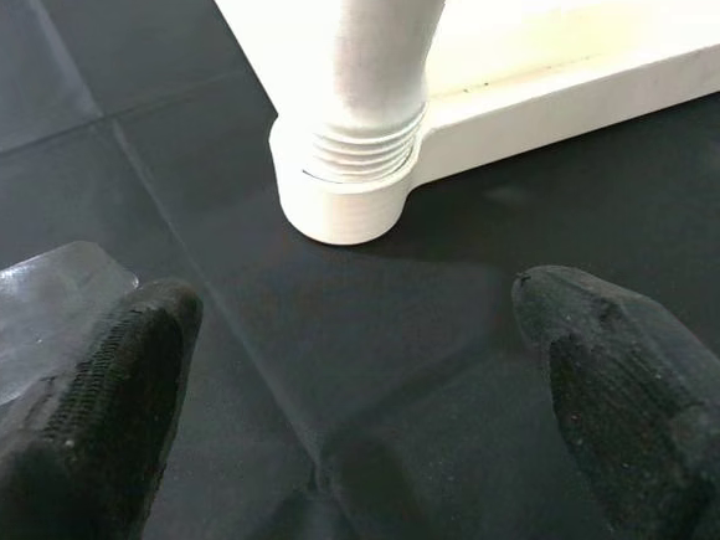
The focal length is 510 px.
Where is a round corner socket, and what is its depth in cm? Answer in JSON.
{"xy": [345, 214], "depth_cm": 17.9}
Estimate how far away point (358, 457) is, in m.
0.164
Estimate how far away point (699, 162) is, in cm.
24.3
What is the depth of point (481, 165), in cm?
23.6
